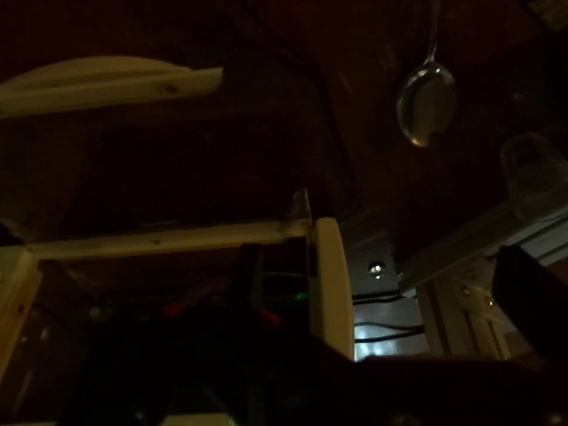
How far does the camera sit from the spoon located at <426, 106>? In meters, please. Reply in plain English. The spoon located at <426, 106> has a depth from the camera of 0.329 meters.
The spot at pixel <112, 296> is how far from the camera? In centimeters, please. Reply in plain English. The spot at pixel <112, 296> sits 49.2 centimeters from the camera.
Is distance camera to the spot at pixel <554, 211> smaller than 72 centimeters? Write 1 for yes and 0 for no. 1
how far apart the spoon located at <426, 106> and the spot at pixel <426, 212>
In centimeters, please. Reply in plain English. The vector from the spoon located at <426, 106> to the spot at pixel <426, 212> has a length of 13.4 centimeters.
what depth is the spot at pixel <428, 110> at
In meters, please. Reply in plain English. The range from the camera to the spot at pixel <428, 110> is 0.332 meters.
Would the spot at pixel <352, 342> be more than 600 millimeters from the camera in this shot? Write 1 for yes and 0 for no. 0
